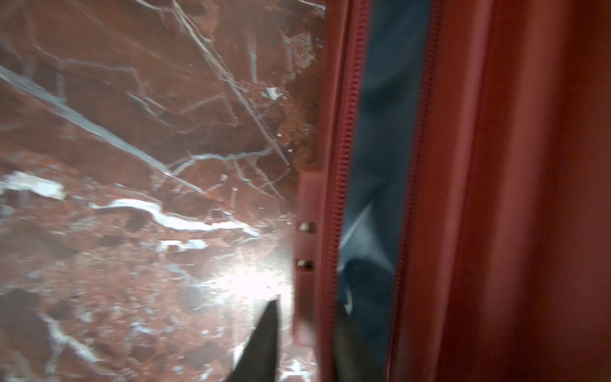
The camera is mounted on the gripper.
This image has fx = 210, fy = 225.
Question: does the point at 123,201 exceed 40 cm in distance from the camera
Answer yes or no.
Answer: No.

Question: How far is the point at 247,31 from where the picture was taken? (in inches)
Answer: 6.8 in.

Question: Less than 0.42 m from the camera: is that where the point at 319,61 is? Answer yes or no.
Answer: Yes.

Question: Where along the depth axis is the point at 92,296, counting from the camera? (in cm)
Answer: 16.8 cm.

